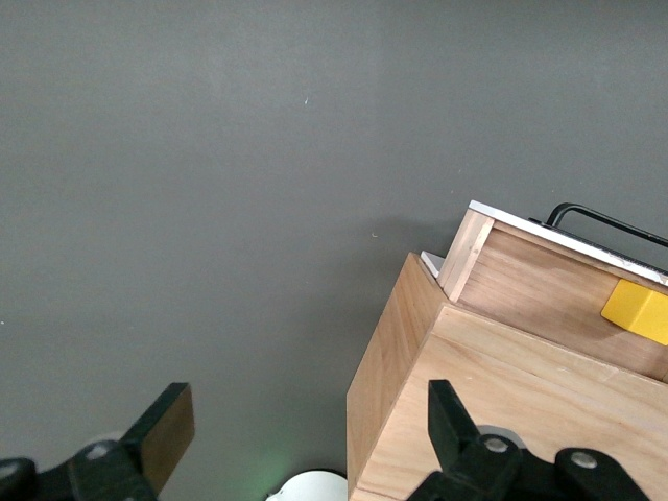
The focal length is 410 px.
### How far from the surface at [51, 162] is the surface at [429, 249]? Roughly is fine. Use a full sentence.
The distance of the surface at [429, 249] from the surface at [51, 162] is about 549 millimeters.

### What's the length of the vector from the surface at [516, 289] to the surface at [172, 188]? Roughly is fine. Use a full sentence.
The distance separating the surface at [516, 289] and the surface at [172, 188] is roughly 468 millimeters.

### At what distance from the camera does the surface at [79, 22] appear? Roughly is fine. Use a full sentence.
The surface at [79, 22] appears at a camera distance of 516 millimeters.

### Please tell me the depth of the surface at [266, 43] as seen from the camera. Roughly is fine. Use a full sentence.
In this image, the depth of the surface at [266, 43] is roughly 519 millimeters.

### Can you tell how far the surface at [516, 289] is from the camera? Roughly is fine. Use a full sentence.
The distance between the lens and the surface at [516, 289] is 457 millimeters.

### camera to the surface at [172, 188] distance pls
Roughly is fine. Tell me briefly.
The surface at [172, 188] sits 569 millimeters from the camera.

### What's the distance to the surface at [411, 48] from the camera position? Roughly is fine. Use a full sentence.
Measured from the camera, the surface at [411, 48] is 519 millimeters away.

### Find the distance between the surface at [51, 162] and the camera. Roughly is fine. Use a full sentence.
In camera coordinates, the surface at [51, 162] has a depth of 562 millimeters.

